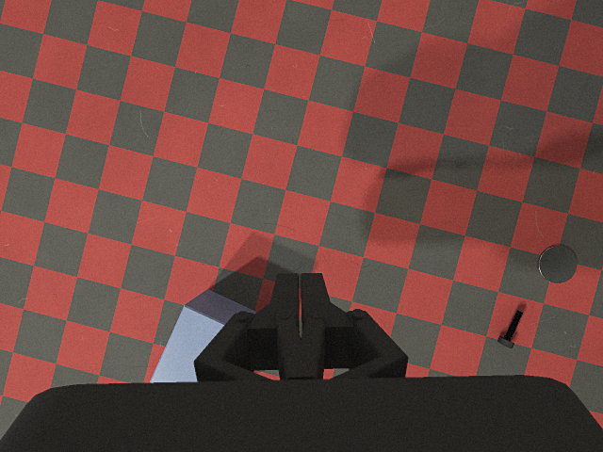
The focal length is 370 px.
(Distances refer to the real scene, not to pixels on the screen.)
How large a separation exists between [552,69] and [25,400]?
419 millimetres

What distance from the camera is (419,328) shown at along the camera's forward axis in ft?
0.815

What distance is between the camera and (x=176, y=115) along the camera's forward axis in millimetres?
249

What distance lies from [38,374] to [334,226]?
22.6 centimetres

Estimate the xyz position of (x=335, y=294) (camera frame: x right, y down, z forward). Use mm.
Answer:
(23, 46, 249)

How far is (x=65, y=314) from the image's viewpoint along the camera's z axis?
0.831 ft

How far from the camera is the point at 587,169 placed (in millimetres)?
244

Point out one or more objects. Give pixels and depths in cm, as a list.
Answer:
- coin [557, 265]: 24.4 cm
- bolt [511, 330]: 24.1 cm

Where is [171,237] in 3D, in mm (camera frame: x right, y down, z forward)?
(-88, 8, 251)

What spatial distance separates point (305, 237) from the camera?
0.249 meters

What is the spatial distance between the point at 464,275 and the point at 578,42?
6.67 inches

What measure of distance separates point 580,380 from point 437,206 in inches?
5.91

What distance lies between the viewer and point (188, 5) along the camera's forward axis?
0.248m

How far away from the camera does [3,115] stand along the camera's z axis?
0.252 meters

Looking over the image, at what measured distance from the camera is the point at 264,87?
248 mm
